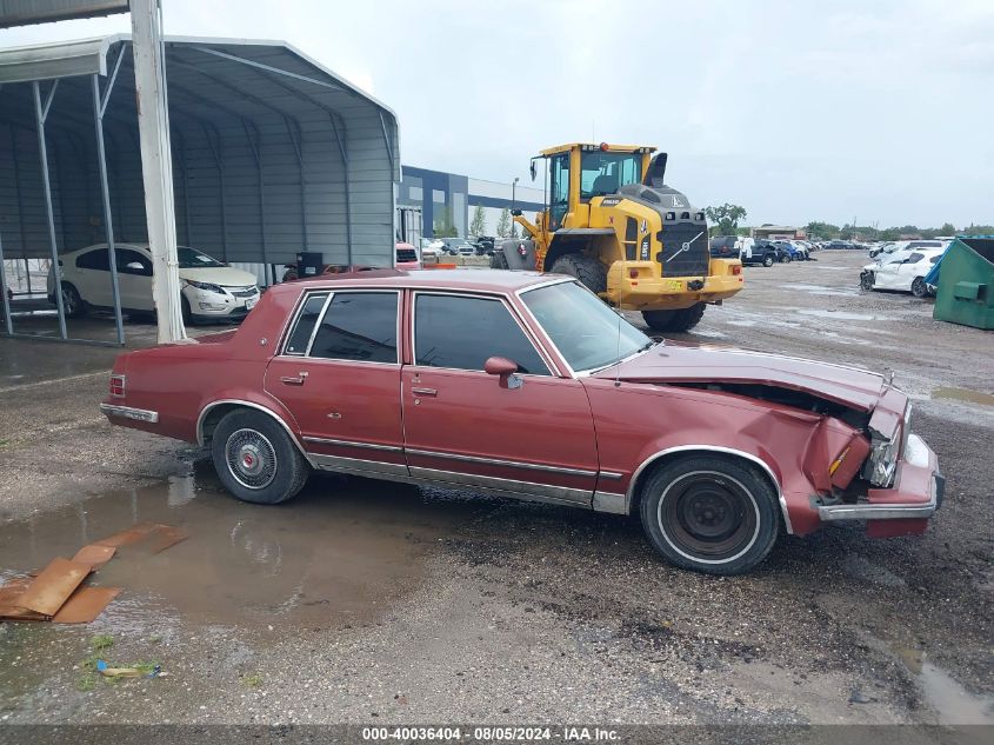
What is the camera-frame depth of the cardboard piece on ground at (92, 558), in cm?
432.0
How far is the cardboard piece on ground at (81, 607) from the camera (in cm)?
379.7
